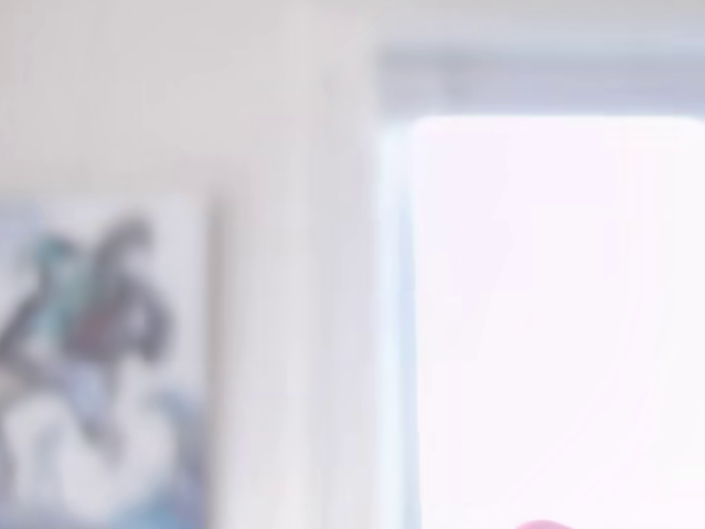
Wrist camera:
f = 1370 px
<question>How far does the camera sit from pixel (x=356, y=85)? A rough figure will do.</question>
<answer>around 70 in</answer>
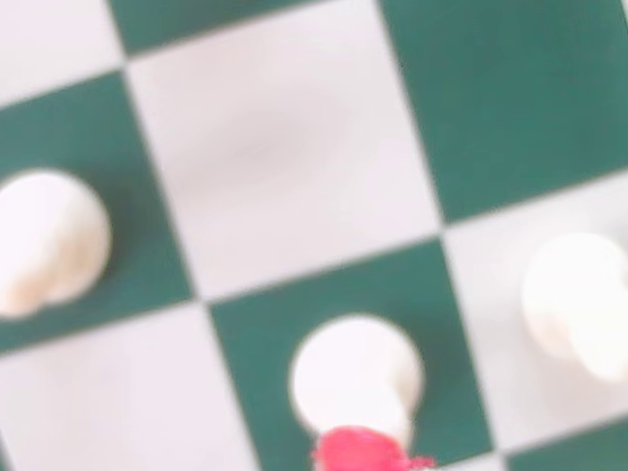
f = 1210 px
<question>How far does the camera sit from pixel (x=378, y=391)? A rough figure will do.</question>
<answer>around 7 in</answer>
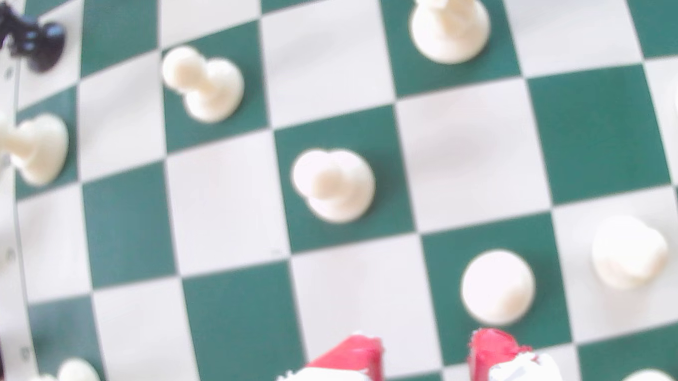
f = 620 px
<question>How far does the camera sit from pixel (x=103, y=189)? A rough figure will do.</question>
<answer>around 7 in</answer>
